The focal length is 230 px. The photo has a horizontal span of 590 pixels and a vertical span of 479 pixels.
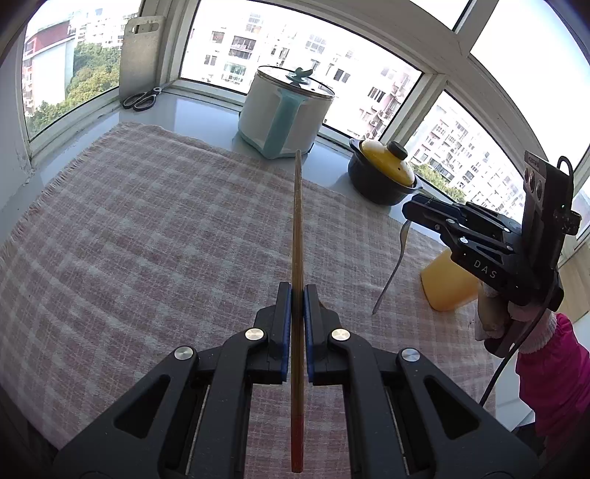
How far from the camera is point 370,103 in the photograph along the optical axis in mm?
519

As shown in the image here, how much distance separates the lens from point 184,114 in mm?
431

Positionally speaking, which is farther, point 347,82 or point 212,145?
point 347,82

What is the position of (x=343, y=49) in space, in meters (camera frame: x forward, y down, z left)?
(0.422, -0.456, -0.119)

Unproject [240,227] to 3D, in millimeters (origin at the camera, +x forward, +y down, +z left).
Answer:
(299, -7, 74)

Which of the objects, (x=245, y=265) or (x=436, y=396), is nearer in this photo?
(x=436, y=396)

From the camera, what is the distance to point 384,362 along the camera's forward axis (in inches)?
2.64

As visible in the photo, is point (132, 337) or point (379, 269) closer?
point (132, 337)

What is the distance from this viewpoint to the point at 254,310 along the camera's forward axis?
0.237m

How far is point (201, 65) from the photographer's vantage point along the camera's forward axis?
482 millimetres

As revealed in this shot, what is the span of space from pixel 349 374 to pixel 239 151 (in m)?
0.419

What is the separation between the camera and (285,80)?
1.142ft

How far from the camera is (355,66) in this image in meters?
0.451

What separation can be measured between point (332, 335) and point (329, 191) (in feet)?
1.225

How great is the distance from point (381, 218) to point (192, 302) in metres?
0.377

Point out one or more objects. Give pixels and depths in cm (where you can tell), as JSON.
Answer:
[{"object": "long wooden chopstick", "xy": [297, 228]}, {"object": "yellow utensil cup", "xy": [448, 284], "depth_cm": 31.0}, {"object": "fork", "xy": [393, 275], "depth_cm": 34.8}, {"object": "checked cloth", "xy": [148, 228], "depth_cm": 24.1}, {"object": "pink sleeve", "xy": [545, 383]}]

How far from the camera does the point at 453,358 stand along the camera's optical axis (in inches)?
11.19

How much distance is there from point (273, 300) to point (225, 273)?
0.206 ft
